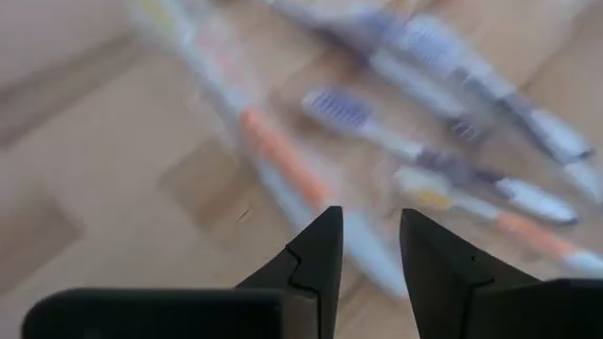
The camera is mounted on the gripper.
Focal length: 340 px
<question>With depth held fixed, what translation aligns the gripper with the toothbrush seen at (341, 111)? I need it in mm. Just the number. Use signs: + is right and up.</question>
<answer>-9, 21</answer>
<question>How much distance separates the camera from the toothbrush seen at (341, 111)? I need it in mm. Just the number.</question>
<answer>168</answer>
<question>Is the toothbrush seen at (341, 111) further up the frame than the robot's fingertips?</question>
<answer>yes</answer>
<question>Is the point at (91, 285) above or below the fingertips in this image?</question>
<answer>below</answer>
